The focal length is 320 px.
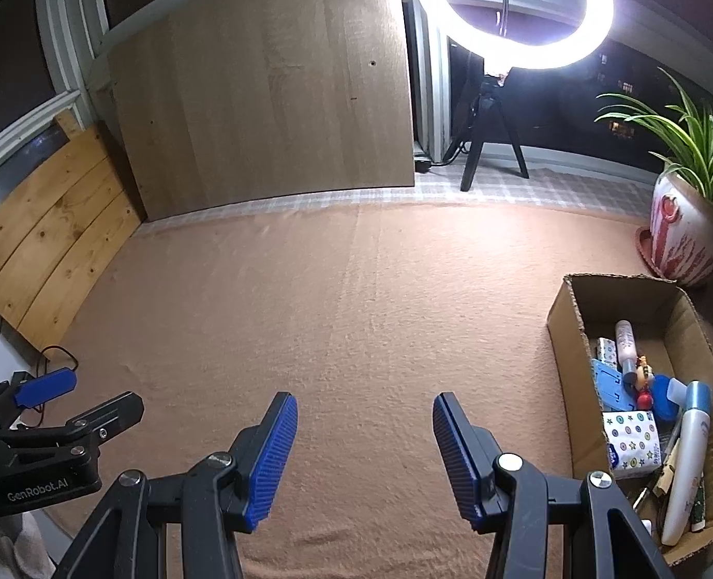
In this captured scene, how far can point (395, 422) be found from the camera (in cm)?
24.3

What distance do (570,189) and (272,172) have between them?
20.84 inches

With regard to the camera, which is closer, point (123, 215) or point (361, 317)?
point (361, 317)

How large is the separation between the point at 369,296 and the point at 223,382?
17.7 cm

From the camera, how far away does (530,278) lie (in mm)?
328

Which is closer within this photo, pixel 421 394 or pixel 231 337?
pixel 421 394

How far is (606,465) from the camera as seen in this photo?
0.133 meters

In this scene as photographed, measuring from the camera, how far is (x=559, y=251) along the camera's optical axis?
354mm

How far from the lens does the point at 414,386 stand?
0.861ft

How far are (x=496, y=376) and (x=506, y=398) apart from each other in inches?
0.91

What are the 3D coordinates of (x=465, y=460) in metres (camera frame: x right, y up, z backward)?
(0.029, -0.045, -0.073)

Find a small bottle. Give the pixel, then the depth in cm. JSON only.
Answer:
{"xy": [626, 344], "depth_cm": 21.8}

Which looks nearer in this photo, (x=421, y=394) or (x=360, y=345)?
(x=421, y=394)

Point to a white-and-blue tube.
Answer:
(691, 455)

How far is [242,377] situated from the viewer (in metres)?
0.292

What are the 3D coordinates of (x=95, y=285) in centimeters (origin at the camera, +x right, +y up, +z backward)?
(-50.3, 2.1, -46.3)

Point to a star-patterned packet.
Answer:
[630, 442]

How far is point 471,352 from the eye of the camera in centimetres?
27.7

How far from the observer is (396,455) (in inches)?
8.80

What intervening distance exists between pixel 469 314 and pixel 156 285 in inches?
17.19
